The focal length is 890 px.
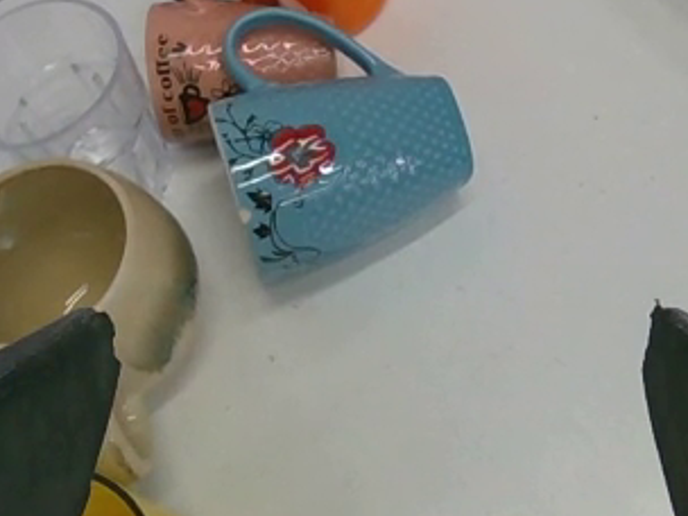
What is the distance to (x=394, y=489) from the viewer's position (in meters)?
0.371

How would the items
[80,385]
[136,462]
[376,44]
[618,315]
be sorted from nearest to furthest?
[80,385]
[136,462]
[618,315]
[376,44]

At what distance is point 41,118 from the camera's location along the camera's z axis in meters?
0.446

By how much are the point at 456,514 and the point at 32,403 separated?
0.892 ft

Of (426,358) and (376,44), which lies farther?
(376,44)

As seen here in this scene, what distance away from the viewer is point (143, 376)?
1.203ft

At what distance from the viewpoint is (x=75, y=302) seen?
0.405 m

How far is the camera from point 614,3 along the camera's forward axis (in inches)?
18.01

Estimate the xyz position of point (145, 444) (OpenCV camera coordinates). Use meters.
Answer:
(-0.085, 0.080, 0.389)

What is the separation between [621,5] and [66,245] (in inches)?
11.90

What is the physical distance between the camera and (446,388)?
385 millimetres

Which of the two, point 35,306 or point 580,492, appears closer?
point 580,492

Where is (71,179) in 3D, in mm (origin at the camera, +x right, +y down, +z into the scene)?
(-112, -32, 368)

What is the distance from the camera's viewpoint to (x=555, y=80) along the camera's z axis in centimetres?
44.4

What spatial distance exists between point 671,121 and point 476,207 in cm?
10.4

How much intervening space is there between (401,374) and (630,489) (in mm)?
105

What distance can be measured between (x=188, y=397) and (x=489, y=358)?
0.447 ft

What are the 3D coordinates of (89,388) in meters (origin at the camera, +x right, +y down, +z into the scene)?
(-0.039, 0.020, 0.139)

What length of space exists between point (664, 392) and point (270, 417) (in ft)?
0.903

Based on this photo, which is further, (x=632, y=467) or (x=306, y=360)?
(x=306, y=360)

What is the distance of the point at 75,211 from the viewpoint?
0.380 meters

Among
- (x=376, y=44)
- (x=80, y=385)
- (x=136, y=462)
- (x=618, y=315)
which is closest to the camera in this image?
(x=80, y=385)

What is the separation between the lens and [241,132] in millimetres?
361
